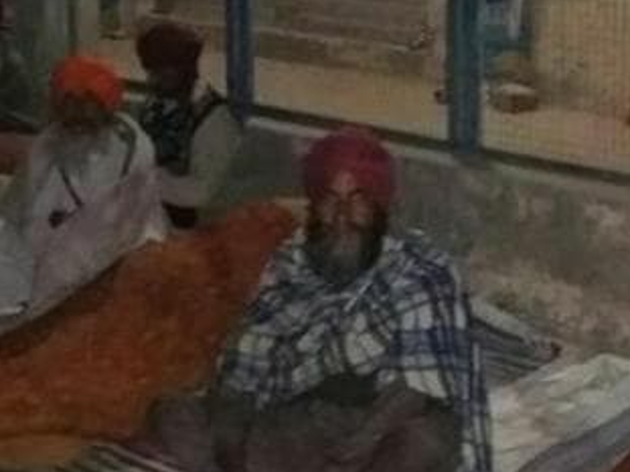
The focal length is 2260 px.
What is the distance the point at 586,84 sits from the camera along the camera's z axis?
705cm

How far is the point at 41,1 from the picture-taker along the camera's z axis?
31.2ft

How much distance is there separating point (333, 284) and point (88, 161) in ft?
6.29

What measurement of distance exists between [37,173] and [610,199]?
6.20 feet

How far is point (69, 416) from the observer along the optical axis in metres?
6.12

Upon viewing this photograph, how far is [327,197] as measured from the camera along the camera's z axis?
5.50 meters

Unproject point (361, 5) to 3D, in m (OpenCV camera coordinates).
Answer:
(0.17, -0.84, 8.29)

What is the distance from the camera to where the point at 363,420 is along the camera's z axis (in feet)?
17.5

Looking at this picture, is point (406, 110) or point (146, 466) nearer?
point (146, 466)

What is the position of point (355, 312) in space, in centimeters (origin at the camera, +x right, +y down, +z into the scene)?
(10, 19, 544)

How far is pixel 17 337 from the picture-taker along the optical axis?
6.63 meters

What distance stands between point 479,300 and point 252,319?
142 cm

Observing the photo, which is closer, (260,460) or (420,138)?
(260,460)

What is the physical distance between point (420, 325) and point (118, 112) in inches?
91.5

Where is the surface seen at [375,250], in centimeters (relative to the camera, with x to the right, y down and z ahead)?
(15, 3, 550)

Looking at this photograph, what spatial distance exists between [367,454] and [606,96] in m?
2.07

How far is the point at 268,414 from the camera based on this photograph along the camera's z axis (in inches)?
217

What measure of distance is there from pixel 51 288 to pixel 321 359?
1.78 m

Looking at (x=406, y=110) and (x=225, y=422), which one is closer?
(x=225, y=422)

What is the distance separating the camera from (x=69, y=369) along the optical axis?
6.30m

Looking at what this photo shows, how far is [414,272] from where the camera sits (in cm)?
538
